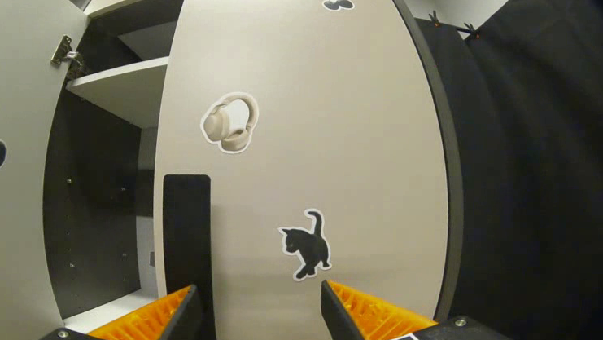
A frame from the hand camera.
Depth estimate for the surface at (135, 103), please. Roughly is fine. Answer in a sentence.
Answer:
From the viewpoint of this photo, the surface at (135, 103) is 39 centimetres away.
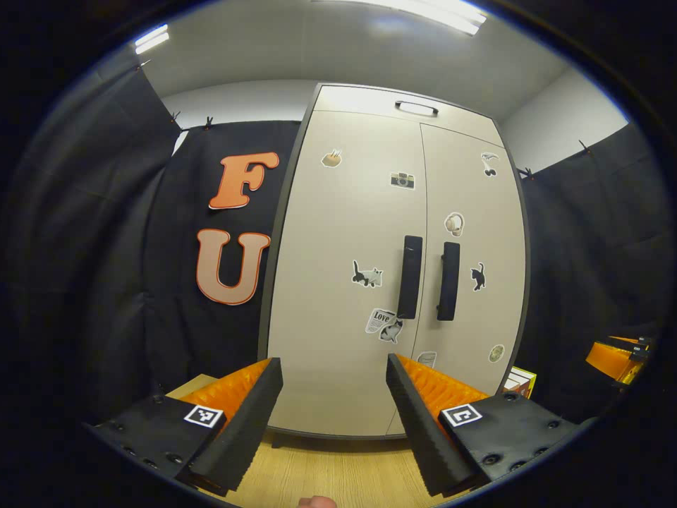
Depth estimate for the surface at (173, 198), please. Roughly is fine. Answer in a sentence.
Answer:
From the viewpoint of this photo, the surface at (173, 198) is 75 centimetres away.
